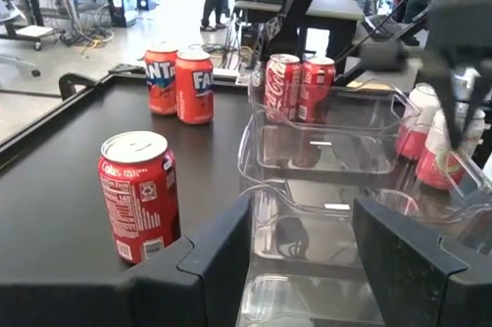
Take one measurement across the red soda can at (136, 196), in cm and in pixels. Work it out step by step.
Physical span: about 6.2 cm
Opposite edges: (106, 203), (176, 187)
Apparent span = sqrt((176 - 106)^2 + (203 - 187)^2) = 72 px
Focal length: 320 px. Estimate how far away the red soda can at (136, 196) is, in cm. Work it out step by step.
Depth = focal length * physical span / apparent span = 320 * 6.2 / 72 = 27.6 cm
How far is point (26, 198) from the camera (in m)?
0.387
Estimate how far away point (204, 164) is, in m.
0.487
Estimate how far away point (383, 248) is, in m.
0.081
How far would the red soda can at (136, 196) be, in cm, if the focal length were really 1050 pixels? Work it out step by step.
Depth = focal length * physical span / apparent span = 1050 * 6.2 / 72 = 90.4 cm
